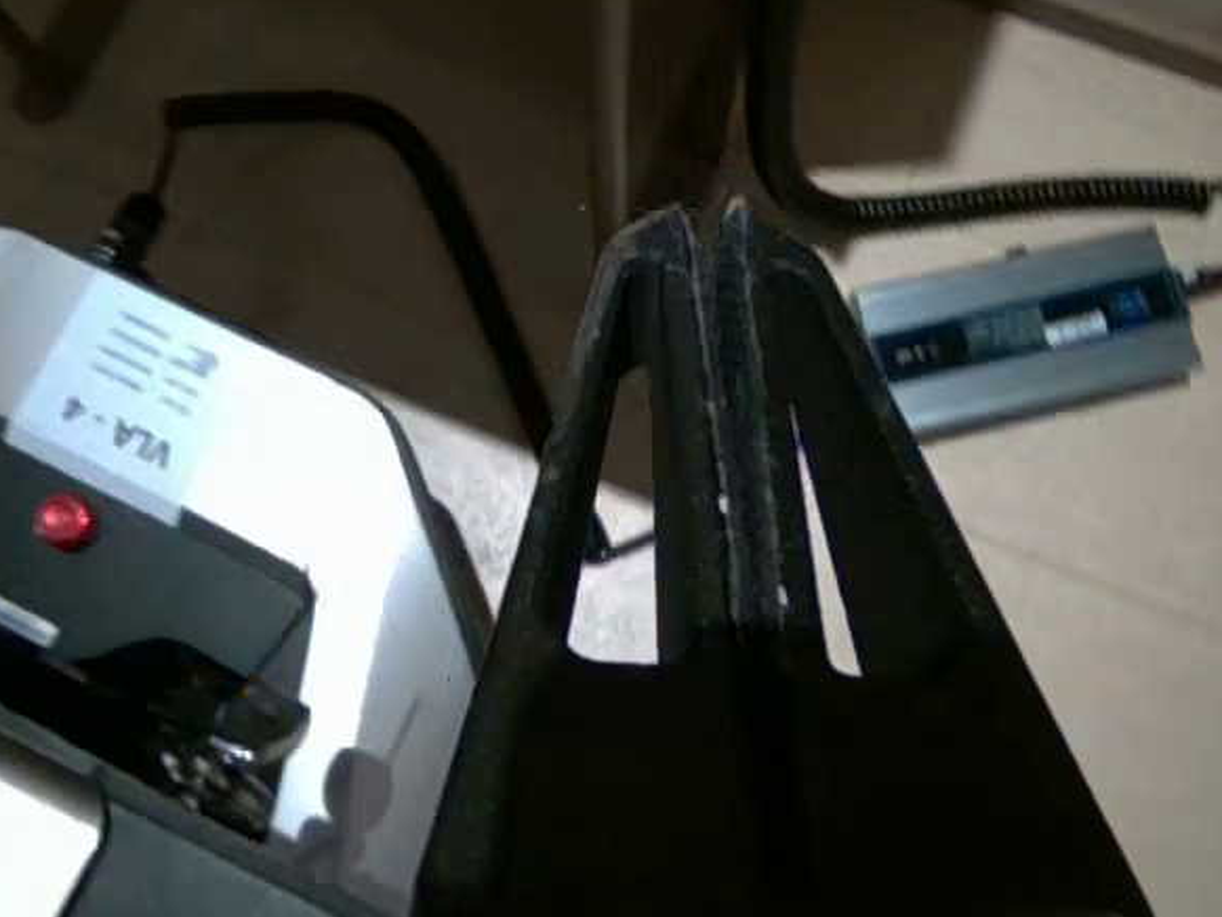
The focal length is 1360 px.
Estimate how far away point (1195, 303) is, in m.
0.961
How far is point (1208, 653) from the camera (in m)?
0.911
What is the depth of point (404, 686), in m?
0.655
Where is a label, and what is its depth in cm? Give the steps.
Location: (112, 417)
Edges: (91, 473), (174, 307)
Span in pixels = sqrt((174 - 91)**2 + (473 - 307)**2) = 186 px
Real span ~ 9.3 cm
Distance from the camera = focal length * real span / span in pixels = 1360 * 9.3 / 186 = 68.0 cm
